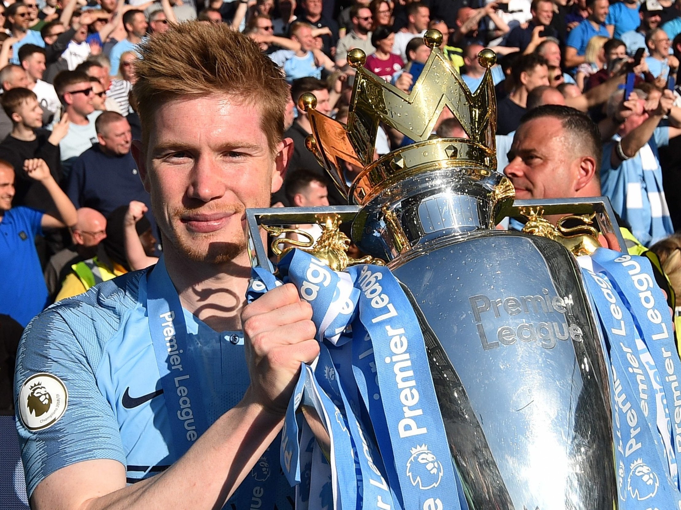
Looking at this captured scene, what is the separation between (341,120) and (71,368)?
5153 mm

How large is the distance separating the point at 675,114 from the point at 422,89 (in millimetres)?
6295

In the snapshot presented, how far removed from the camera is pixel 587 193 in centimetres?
466

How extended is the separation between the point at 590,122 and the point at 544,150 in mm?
359

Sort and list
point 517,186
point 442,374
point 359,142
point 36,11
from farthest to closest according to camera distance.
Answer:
point 36,11 > point 517,186 > point 359,142 > point 442,374

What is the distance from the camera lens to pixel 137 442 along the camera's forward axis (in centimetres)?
218

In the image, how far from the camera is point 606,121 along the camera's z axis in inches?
285

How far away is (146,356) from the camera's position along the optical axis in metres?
2.29

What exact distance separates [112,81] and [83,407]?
6845 millimetres

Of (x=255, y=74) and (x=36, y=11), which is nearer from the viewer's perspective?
(x=255, y=74)

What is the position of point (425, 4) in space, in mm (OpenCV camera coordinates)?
(1038, -3071, 11242)

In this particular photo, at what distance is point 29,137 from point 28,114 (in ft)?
0.62

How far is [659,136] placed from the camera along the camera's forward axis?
7539 millimetres

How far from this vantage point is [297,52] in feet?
32.0

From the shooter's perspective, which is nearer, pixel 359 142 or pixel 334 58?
pixel 359 142

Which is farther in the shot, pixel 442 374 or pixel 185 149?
pixel 185 149

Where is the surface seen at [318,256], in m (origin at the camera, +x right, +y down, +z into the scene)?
(-0.05, 0.00, 2.09)

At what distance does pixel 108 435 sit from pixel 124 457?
0.23 feet

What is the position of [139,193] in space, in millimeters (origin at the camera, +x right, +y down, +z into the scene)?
(-1437, -438, 6562)

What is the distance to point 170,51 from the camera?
2283 millimetres

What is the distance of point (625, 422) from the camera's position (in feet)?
6.17

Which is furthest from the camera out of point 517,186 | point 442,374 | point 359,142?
point 517,186

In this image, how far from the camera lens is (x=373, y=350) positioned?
1.84 m
